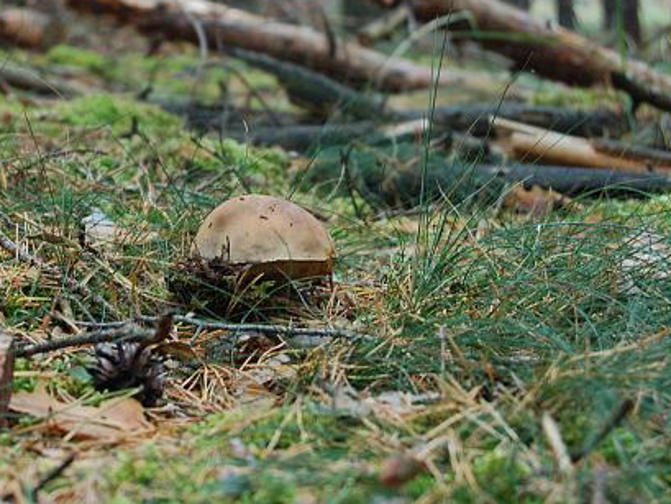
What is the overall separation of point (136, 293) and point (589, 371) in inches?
45.7

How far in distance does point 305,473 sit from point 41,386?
66 centimetres

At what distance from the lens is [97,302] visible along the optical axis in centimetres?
191

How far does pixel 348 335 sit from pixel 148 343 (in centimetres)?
46

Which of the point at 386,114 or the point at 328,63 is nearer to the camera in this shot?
the point at 386,114

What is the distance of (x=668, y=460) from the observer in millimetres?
1342

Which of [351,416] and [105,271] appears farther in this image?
[105,271]

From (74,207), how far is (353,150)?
5.25ft

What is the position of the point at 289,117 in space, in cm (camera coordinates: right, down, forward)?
(-29, -84, 462)

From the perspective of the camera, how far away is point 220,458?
1.28m

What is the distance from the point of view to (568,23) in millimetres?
9895

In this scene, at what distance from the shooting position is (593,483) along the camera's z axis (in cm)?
117

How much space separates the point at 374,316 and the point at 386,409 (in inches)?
18.9

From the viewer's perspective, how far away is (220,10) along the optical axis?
18.6 ft

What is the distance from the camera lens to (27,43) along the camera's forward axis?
6.15 metres

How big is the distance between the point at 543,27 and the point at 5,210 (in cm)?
430

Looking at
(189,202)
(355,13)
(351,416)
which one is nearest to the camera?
(351,416)

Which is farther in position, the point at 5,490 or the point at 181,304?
the point at 181,304

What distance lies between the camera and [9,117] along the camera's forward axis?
11.8 ft

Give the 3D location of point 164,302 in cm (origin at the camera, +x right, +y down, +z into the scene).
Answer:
(-46, 14, 198)

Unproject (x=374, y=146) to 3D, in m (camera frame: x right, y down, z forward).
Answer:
(0.20, -0.53, 3.74)

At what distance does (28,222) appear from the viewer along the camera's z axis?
2.17 metres

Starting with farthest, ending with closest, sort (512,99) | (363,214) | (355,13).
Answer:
(355,13) → (512,99) → (363,214)
